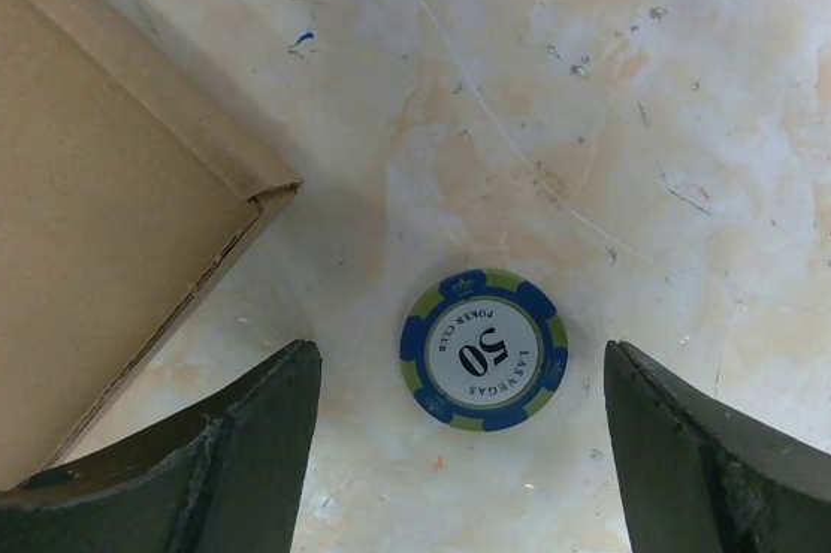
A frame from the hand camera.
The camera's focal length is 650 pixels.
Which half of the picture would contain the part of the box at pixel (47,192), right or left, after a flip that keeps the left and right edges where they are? left
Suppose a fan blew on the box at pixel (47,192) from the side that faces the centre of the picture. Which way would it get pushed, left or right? left
